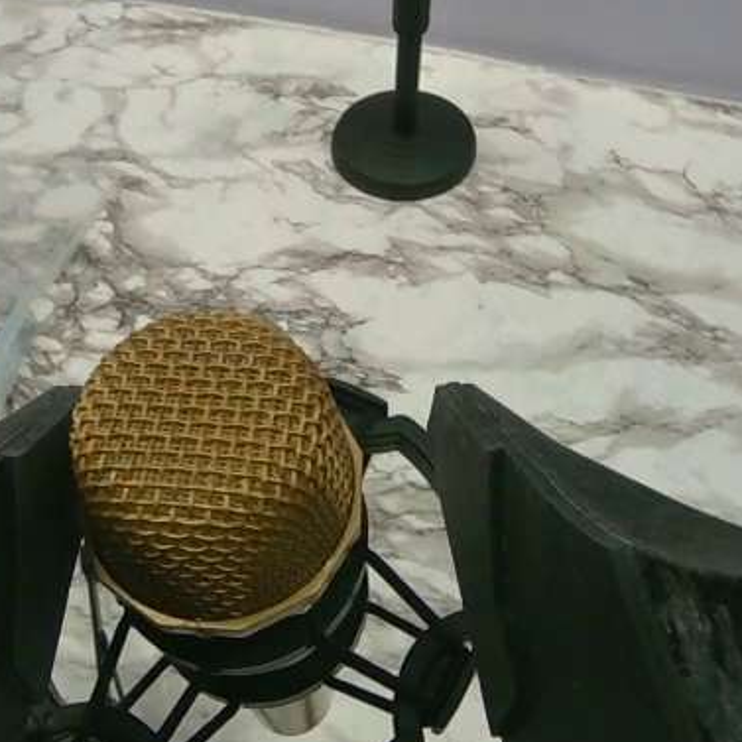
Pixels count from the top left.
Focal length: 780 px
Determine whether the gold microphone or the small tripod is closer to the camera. gold microphone
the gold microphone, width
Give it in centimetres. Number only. 4.4
